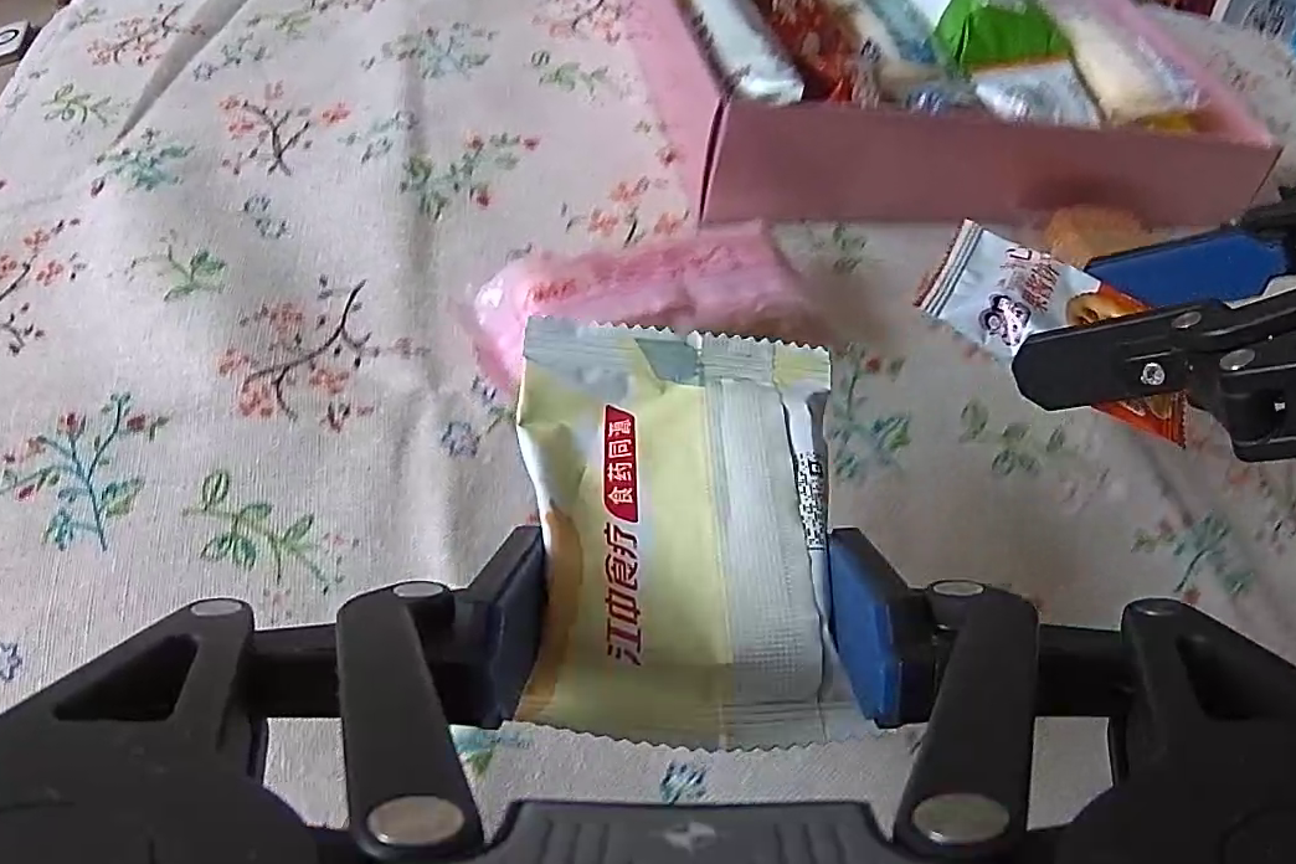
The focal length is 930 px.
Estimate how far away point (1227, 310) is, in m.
0.160
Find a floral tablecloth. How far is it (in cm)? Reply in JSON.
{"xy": [221, 237], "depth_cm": 25.9}
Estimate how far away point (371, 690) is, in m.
0.078
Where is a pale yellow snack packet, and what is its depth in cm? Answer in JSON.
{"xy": [680, 535], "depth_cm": 14.5}
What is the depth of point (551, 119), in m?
0.325
